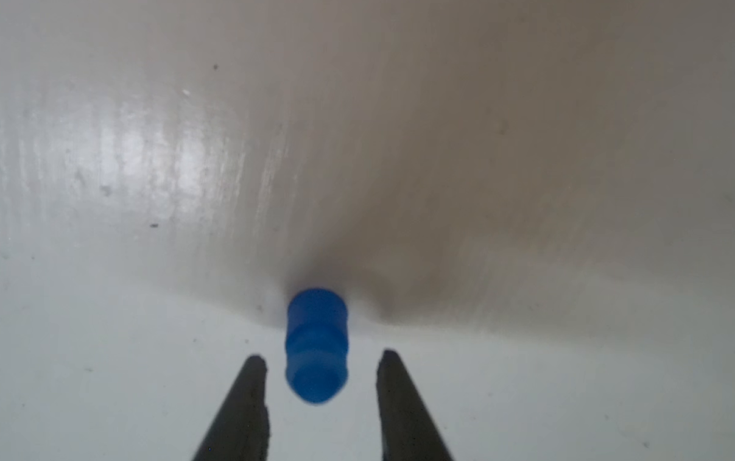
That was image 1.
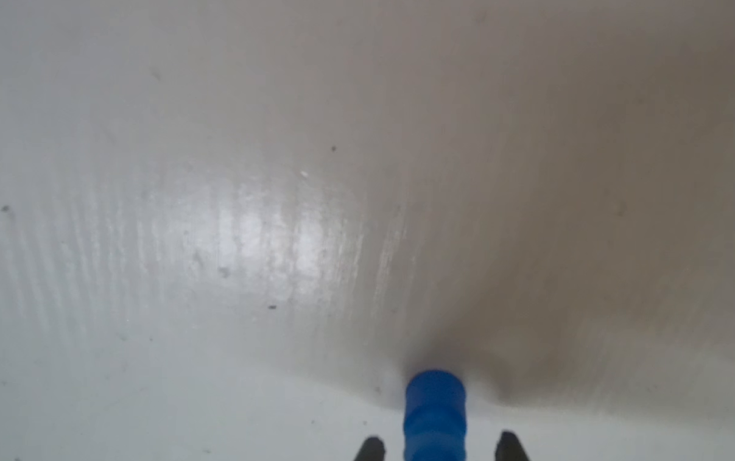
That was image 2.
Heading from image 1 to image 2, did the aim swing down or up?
Up
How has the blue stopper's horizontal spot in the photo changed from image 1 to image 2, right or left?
Right
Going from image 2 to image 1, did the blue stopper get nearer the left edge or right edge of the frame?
Left edge
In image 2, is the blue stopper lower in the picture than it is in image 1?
Yes
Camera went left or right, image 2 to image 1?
Right
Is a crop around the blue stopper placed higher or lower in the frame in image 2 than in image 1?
Lower
